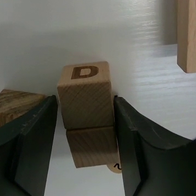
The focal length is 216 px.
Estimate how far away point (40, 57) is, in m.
0.14
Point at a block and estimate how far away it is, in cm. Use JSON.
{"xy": [83, 85], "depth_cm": 11.5}
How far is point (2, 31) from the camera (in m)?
0.13
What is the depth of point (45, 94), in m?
0.15
